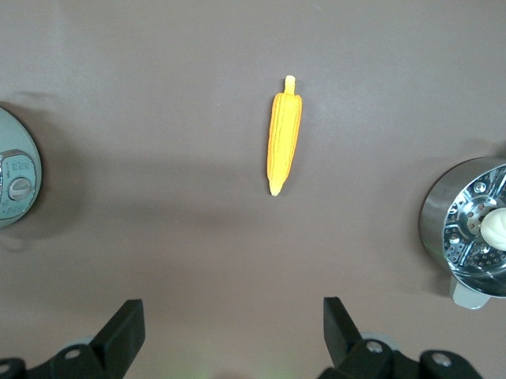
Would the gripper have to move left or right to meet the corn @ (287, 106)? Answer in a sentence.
To grasp the corn, the jaws have to slide right.
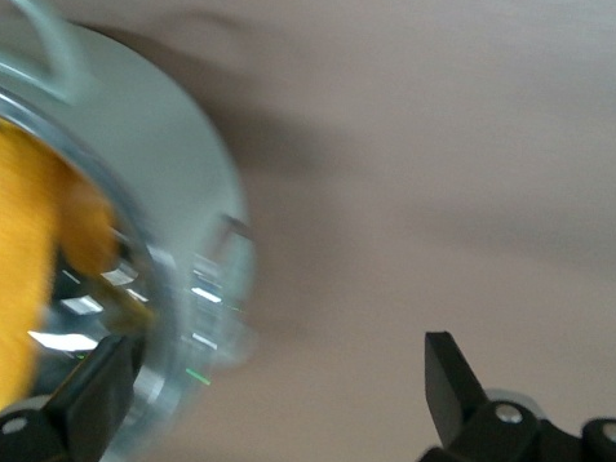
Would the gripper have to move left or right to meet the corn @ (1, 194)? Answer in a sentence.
To grasp the corn @ (1, 194), the jaws have to slide left.
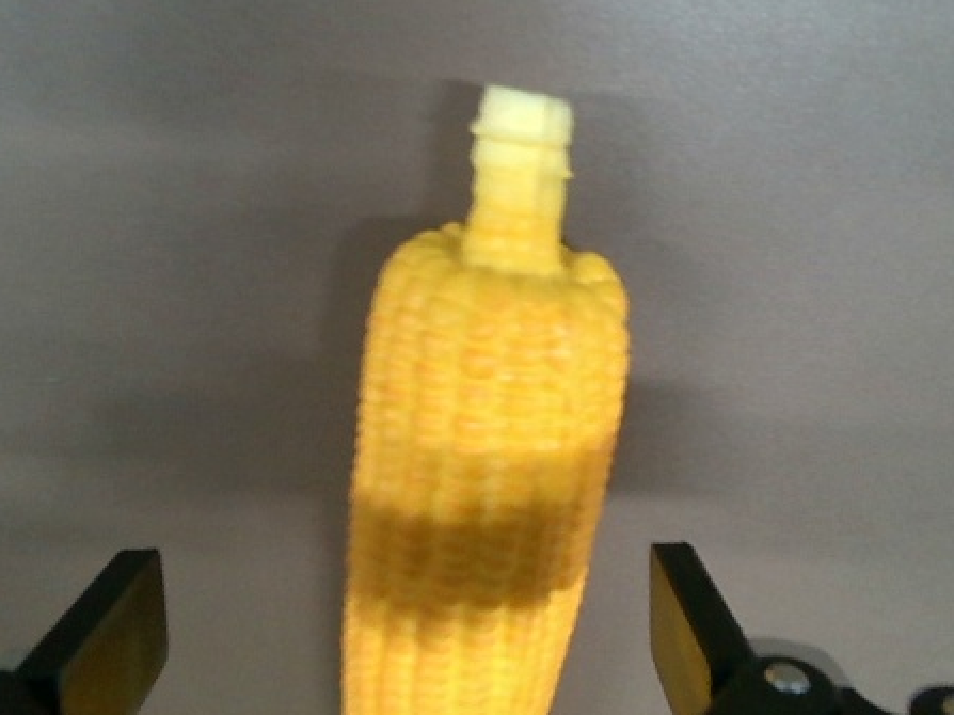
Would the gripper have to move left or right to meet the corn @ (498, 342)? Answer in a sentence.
To grasp the corn, the jaws have to slide right.
